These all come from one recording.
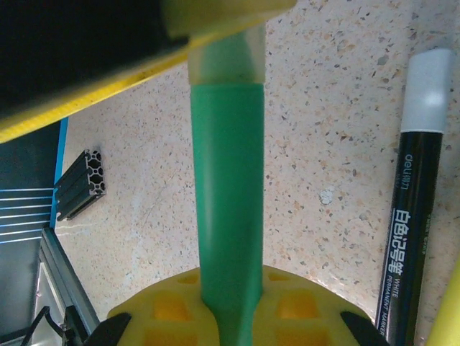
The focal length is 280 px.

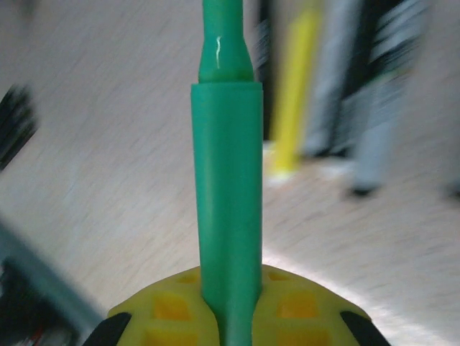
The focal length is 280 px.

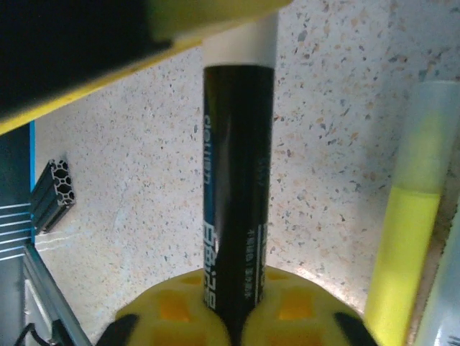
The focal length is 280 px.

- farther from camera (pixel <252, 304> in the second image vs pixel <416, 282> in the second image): pixel <416, 282> in the second image
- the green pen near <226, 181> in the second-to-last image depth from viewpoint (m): 0.057
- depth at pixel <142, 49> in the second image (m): 0.252
